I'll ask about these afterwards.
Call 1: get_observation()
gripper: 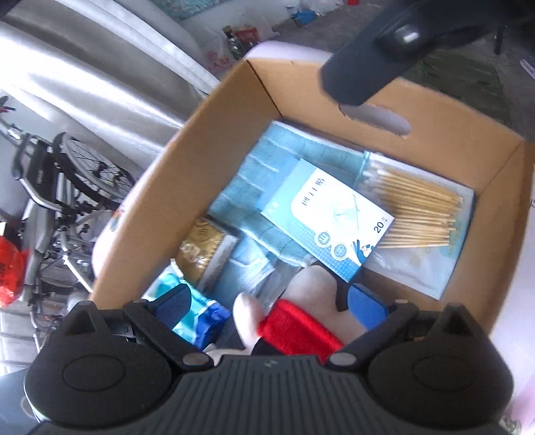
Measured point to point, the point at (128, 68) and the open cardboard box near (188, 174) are 22 inches apart.
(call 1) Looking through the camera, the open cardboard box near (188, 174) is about 10 inches away.
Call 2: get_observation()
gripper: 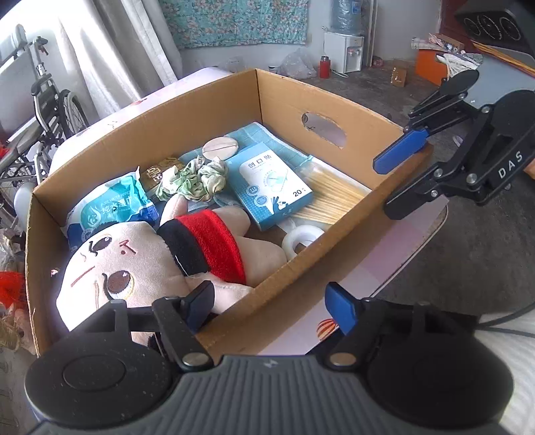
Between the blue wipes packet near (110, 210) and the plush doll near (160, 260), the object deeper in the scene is the blue wipes packet.
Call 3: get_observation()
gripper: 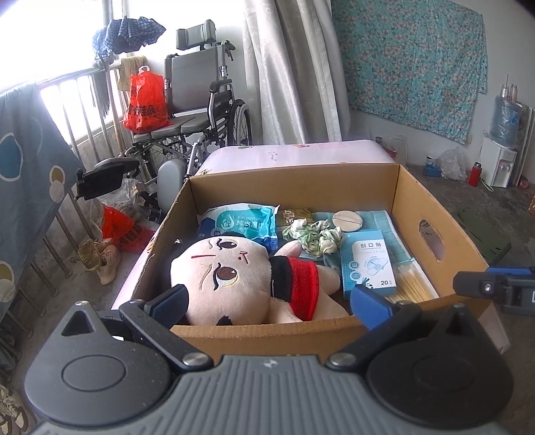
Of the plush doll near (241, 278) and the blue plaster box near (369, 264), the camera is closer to the plush doll.
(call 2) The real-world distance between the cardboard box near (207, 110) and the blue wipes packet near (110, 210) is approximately 8 inches.
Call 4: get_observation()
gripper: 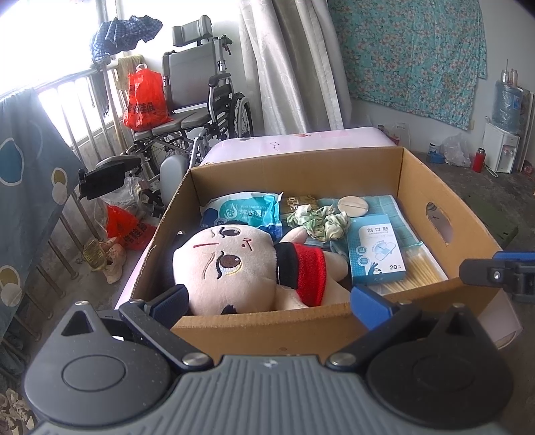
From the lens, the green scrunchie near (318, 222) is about 13 inches away.
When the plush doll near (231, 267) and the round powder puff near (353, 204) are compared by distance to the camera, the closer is the plush doll.
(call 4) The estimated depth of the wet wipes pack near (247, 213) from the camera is 16 inches.
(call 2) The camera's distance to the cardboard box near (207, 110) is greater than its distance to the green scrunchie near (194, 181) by 4 inches.
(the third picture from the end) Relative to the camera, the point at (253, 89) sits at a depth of 15 inches.
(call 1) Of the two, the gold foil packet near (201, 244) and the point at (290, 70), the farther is the gold foil packet near (201, 244).
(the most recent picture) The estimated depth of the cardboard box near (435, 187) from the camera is 12 inches.
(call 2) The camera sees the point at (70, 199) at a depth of 11 inches.
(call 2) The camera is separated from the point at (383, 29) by 67 inches.
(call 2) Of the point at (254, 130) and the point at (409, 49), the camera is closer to the point at (254, 130).
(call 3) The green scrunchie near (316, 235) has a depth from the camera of 13 inches.
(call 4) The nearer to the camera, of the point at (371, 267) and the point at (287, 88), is the point at (371, 267).
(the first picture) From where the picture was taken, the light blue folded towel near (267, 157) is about 12 inches away.
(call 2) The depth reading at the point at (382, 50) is 75 inches.
